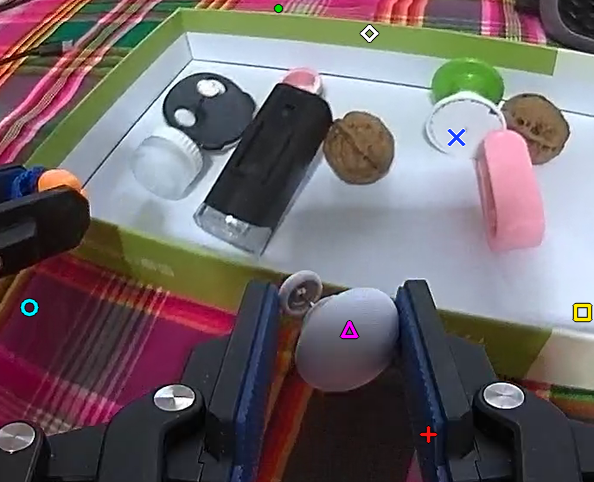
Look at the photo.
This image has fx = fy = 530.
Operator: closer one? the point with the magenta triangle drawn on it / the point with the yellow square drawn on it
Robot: point with the magenta triangle drawn on it
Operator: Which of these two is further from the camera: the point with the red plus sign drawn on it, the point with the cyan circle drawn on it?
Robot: point with the cyan circle drawn on it
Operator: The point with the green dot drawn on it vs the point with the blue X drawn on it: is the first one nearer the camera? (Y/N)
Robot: N
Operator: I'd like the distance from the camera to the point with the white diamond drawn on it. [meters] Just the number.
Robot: 0.240
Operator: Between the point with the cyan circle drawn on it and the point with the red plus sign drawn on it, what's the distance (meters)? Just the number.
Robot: 0.180
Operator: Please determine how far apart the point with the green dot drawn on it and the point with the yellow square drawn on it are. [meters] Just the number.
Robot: 0.264
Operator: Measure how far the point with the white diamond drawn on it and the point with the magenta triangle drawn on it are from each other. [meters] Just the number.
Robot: 0.178
